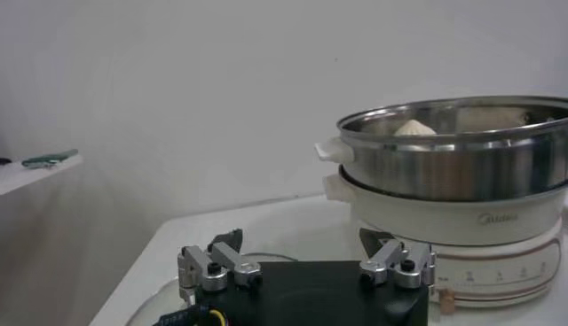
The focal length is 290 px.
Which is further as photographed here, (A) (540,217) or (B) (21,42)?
(B) (21,42)

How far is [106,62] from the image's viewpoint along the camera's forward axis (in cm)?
63.2

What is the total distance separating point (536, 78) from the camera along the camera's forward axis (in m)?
0.708

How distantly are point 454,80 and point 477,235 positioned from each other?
51.4cm

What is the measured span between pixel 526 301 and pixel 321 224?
33.7 centimetres

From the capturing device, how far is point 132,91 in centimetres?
65.3

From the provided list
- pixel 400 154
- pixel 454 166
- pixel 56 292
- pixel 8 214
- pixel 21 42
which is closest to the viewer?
pixel 454 166

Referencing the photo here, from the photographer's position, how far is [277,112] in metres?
0.688

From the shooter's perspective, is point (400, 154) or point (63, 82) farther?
point (63, 82)

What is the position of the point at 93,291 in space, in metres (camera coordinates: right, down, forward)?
(-0.526, 0.343, 0.784)

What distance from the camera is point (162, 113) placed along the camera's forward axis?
67.1cm

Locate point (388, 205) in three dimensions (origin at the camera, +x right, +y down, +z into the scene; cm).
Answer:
(12.1, 4.8, 34.9)

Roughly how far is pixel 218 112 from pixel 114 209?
36.3cm

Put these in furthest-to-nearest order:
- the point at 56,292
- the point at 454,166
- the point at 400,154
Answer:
the point at 56,292 > the point at 400,154 > the point at 454,166

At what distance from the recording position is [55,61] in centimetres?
62.5

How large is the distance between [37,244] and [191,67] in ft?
1.979

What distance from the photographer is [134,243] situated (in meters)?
0.755

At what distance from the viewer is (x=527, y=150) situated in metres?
0.275

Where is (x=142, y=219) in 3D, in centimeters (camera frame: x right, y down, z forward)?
(-36.8, 13.6, 73.9)

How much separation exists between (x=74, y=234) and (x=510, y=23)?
1.175m

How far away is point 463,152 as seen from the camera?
0.931 feet

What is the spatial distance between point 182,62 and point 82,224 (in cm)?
48.1

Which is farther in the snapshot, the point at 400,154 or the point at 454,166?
the point at 400,154
